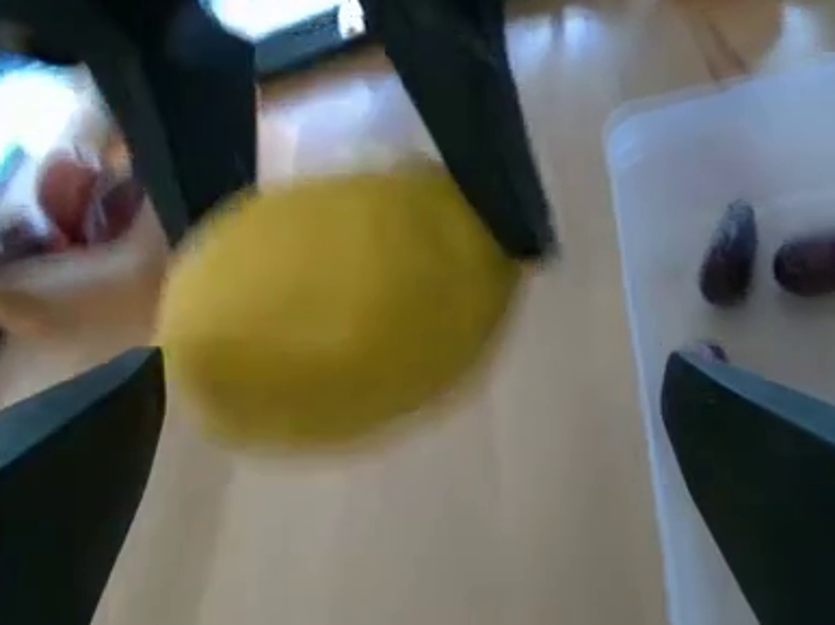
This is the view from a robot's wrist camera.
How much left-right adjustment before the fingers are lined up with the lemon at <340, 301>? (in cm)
1.3 centimetres to the left.
